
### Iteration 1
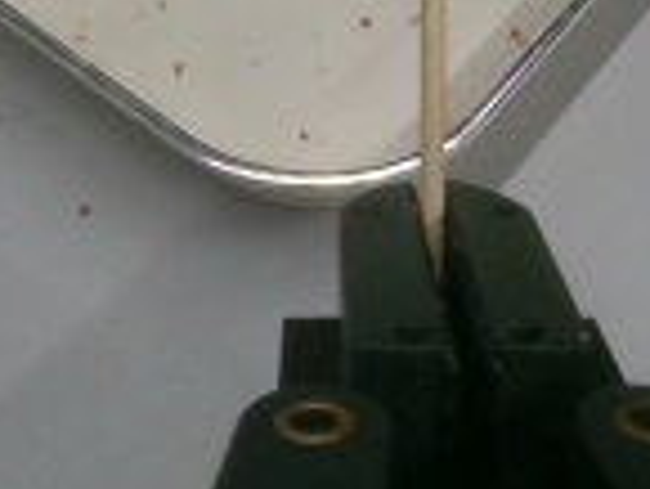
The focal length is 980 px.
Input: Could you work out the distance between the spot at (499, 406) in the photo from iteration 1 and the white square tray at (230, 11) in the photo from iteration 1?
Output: About 106 millimeters.
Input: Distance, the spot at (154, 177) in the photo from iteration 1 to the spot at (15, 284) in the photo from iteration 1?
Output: It's about 26 millimeters.

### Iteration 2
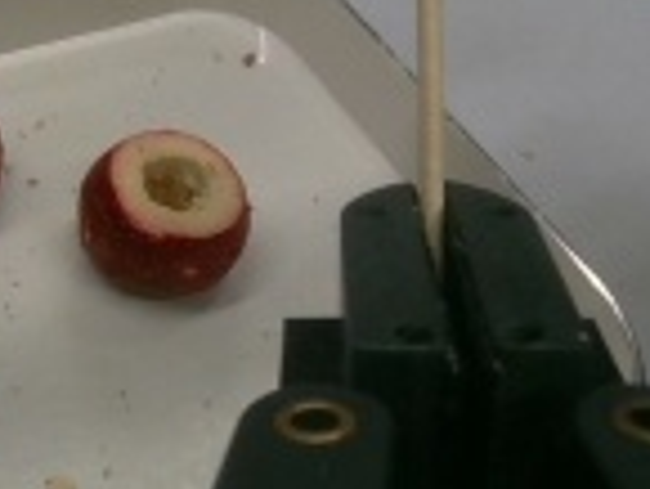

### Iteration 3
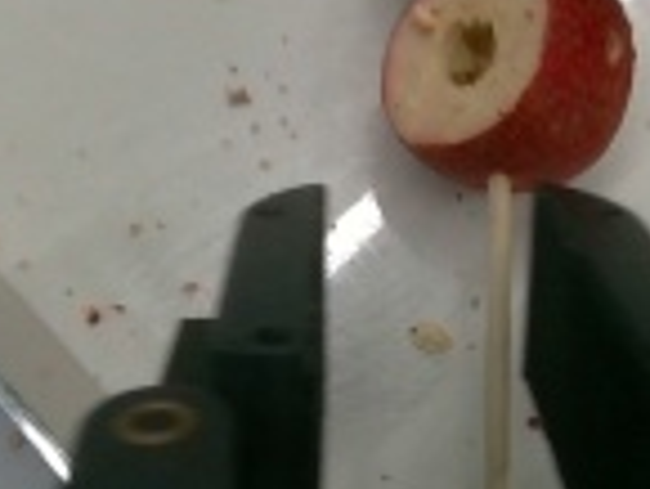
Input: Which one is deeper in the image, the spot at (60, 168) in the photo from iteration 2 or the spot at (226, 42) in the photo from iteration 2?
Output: The spot at (226, 42) in the photo from iteration 2.
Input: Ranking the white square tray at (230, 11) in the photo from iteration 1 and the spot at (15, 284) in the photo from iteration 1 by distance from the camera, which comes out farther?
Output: I'd go with the white square tray at (230, 11) in the photo from iteration 1.
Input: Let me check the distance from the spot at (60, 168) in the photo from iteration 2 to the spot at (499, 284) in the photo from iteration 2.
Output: Estimated: 135 millimeters.
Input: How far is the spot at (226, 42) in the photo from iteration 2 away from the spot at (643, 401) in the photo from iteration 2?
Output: approx 180 millimeters
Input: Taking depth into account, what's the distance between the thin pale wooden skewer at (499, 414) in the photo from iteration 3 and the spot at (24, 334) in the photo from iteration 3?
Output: Somewhere around 60 millimeters.
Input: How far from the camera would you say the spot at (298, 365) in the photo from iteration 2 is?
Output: 83 millimeters or so.
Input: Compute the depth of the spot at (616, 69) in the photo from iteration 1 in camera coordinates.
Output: Around 165 millimeters.
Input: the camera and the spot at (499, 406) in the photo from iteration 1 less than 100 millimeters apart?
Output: Yes
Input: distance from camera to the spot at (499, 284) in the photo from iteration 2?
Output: 82 millimeters from the camera.
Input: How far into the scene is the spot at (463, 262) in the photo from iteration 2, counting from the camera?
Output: Its depth is about 87 millimeters.
